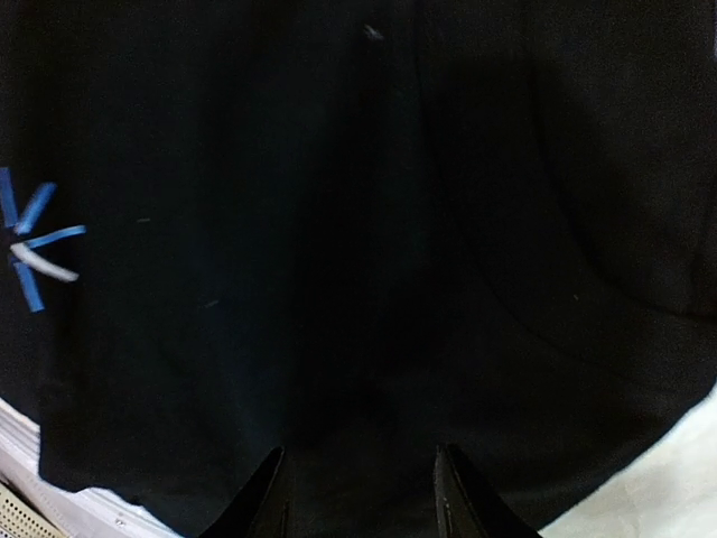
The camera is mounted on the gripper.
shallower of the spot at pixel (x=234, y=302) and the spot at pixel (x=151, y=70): The spot at pixel (x=151, y=70)
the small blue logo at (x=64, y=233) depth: 10.2 centimeters
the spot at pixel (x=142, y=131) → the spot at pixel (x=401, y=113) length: 6.9 centimeters
